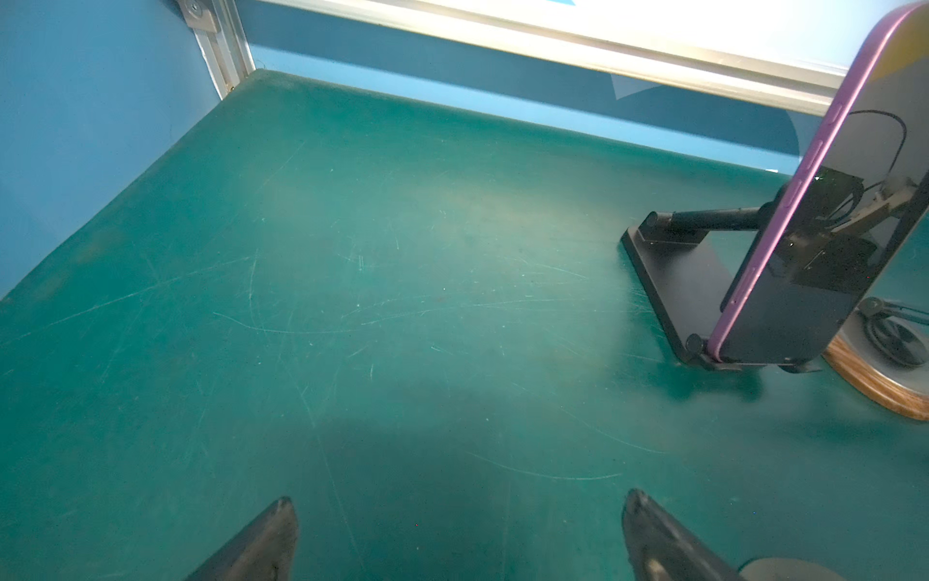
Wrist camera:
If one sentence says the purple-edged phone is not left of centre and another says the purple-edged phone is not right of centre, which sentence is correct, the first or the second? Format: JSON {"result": "the first"}
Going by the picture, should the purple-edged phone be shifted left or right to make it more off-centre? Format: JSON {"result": "right"}
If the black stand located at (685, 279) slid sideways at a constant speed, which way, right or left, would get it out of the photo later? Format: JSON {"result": "left"}
